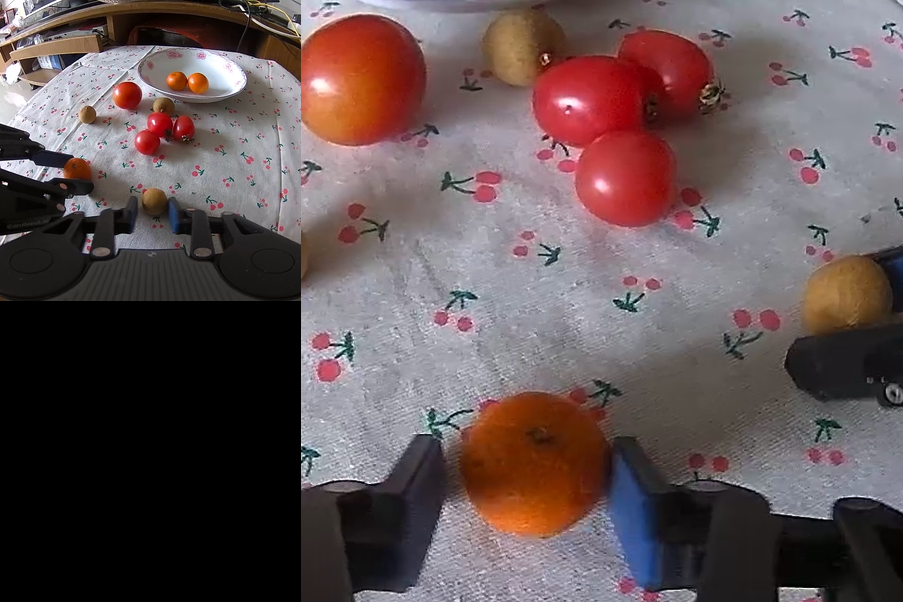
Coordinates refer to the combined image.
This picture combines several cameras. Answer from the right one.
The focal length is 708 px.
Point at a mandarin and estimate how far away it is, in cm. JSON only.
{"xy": [531, 463], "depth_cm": 13.9}
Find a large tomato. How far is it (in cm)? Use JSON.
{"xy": [357, 79], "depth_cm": 19.7}
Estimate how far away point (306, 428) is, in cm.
17.5
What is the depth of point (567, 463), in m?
0.140
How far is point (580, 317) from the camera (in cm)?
19.2
